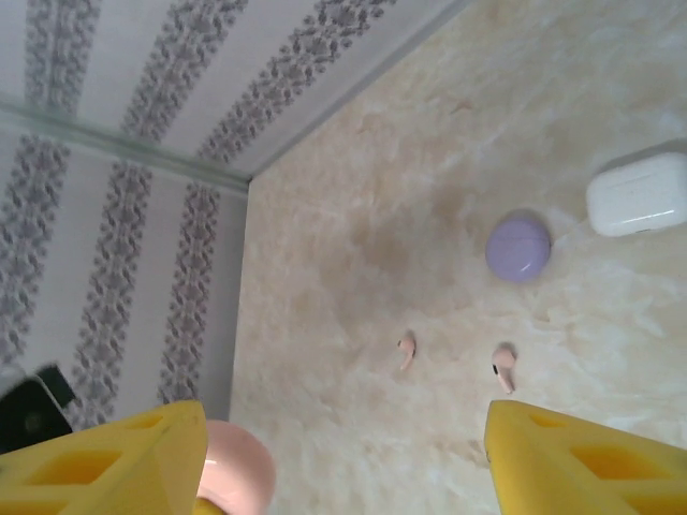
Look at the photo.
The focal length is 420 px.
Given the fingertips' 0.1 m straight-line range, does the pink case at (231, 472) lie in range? Yes
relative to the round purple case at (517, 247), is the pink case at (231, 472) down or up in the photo Down
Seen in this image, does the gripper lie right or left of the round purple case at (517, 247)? Left
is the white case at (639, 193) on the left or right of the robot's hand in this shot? Right
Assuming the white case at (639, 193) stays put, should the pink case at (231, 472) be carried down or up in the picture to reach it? Up
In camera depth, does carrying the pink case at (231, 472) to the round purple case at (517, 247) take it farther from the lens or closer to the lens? Farther
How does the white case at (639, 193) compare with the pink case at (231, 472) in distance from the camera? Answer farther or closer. Farther
